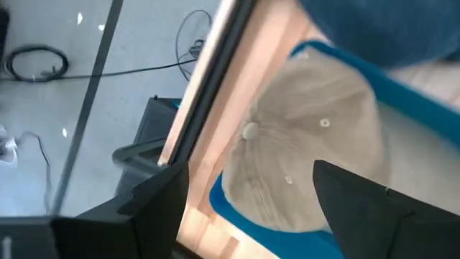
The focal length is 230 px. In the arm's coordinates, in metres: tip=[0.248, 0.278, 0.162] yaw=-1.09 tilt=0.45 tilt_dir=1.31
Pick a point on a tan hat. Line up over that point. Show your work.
Tan hat: pixel (310, 122)
Where the gripper would land: (284, 147)
Error right in the image: about 0.023 m
Error up in the image: about 0.022 m
Image right, in the arm's axes = (cos(yaw), sin(yaw)) = (cos(-1.09), sin(-1.09)) = (0.462, -0.887)
Image up, in the arm's axes = (-sin(yaw), cos(yaw)) = (0.887, 0.462)
Move = error right * image right + error up * image up = 0.023 * (0.462, -0.887) + 0.022 * (0.887, 0.462) = (0.030, -0.010) m
Target = tip + move = (0.248, 0.278) + (0.030, -0.010) = (0.278, 0.268) m
Length of the move = sqrt(0.030^2 + (-0.010)^2) = 0.032 m
Already lined up (within 0.02 m)? 0.032 >= 0.02, so no
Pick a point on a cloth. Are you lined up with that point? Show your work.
Cloth: pixel (399, 33)
Where the gripper would land: (284, 147)
Error right in the image: about 0.096 m
Error up in the image: about 0.099 m
Image right, in the arm's axes = (cos(yaw), sin(yaw)) = (cos(-1.09), sin(-1.09)) = (0.462, -0.887)
Image up, in the arm's axes = (-sin(yaw), cos(yaw)) = (0.887, 0.462)
Move = error right * image right + error up * image up = 0.096 * (0.462, -0.887) + 0.099 * (0.887, 0.462) = (0.132, -0.039) m
Target = tip + move = (0.248, 0.278) + (0.132, -0.039) = (0.380, 0.239) m
Length of the move = sqrt(0.132^2 + (-0.039)^2) = 0.138 m
Lined up (within 0.02 m)? 0.138 >= 0.02, so no
